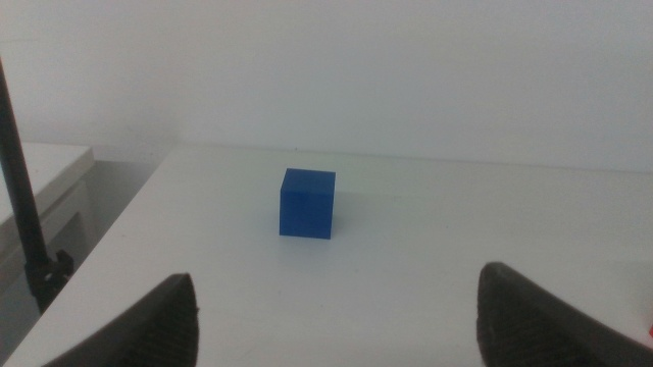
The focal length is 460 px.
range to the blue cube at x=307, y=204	44 cm
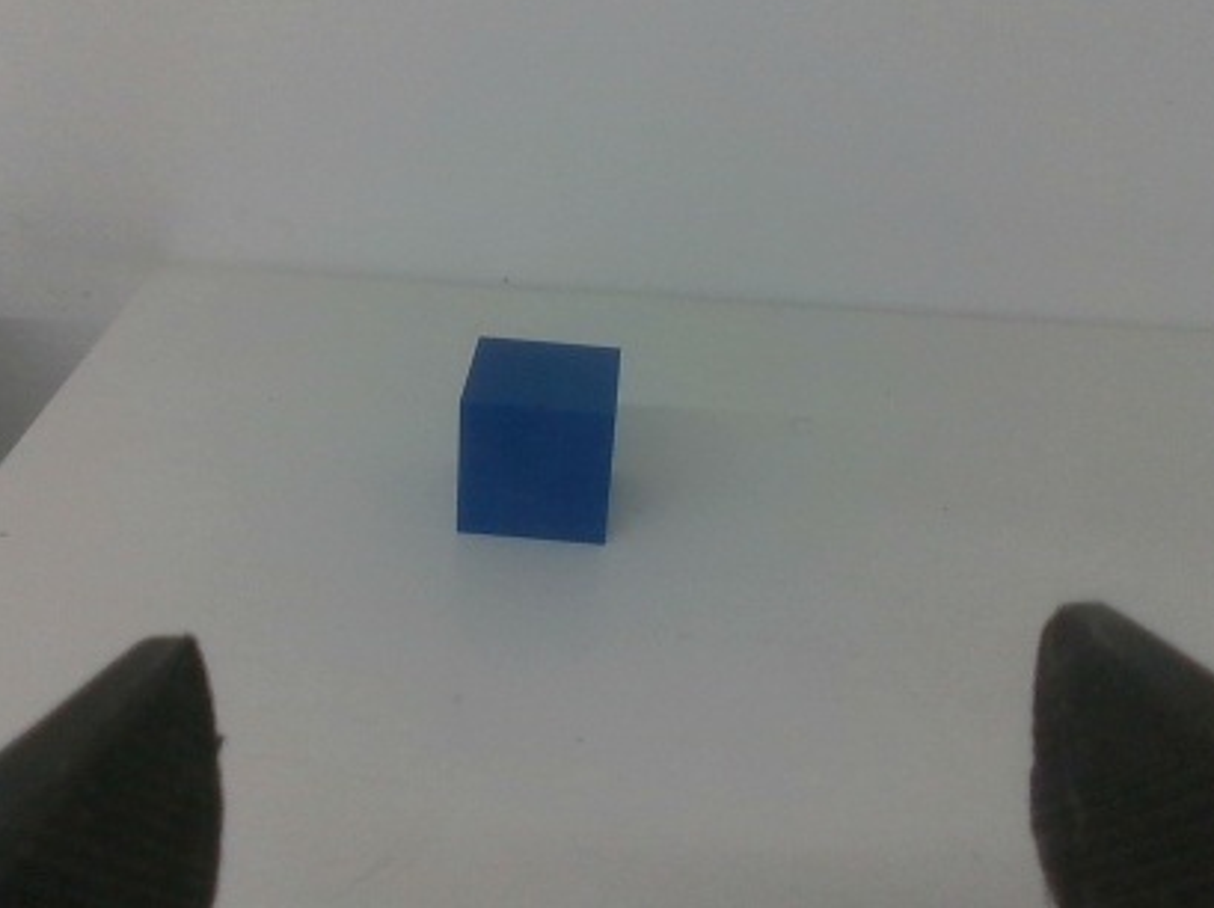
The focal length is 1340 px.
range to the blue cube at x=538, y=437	44 cm
